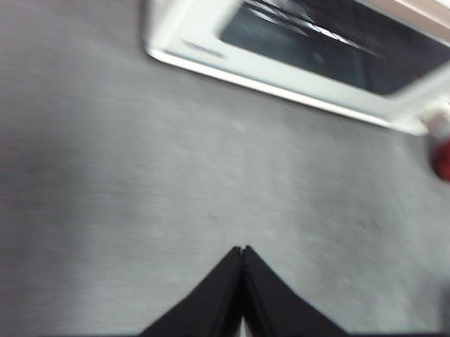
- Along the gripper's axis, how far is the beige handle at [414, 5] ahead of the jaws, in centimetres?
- roughly 18.5 cm
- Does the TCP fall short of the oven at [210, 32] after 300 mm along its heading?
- no
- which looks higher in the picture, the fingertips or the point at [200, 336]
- the fingertips
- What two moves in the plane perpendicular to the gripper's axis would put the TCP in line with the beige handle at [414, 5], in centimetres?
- 12.0 cm right, then 8.9 cm up
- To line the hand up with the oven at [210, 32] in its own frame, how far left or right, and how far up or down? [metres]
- 0.026 m left, then 0.072 m up
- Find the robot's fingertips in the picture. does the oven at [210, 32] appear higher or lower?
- higher
